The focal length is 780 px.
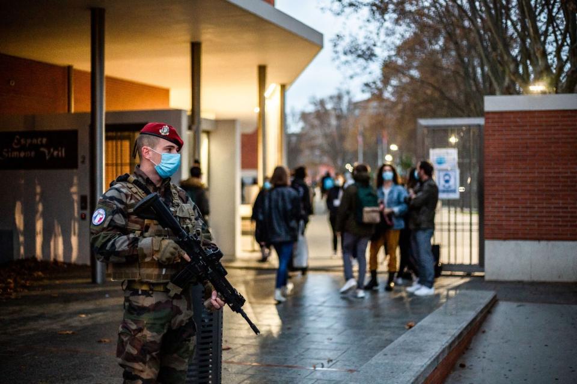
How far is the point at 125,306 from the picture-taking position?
427 cm

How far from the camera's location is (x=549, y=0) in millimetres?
15219

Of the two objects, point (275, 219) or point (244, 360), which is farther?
point (275, 219)

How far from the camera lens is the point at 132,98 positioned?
68.3 feet

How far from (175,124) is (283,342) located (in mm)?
6772

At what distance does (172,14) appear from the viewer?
12.7 metres

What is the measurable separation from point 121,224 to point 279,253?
6805 millimetres

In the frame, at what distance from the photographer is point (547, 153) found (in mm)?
13359

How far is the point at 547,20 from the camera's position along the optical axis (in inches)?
634

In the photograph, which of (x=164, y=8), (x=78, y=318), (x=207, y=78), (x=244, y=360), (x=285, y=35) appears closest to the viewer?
(x=244, y=360)

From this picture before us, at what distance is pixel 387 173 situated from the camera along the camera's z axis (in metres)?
12.3

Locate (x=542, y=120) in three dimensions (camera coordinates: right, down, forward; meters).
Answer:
(4.34, -1.23, 13.35)

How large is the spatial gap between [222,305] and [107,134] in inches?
428

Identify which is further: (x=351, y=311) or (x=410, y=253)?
(x=410, y=253)

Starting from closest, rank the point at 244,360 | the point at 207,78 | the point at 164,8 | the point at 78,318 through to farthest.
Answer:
1. the point at 244,360
2. the point at 78,318
3. the point at 164,8
4. the point at 207,78

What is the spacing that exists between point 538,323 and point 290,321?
3.03m

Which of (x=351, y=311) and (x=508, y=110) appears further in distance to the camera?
(x=508, y=110)

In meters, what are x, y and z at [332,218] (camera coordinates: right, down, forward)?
(0.94, 0.57, 16.64)

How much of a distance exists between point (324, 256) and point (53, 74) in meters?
7.29

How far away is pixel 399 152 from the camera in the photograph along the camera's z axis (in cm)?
7669

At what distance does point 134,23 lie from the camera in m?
13.3

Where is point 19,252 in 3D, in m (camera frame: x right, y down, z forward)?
(-5.18, 1.16, 15.03)

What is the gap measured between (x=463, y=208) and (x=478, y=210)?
0.94ft
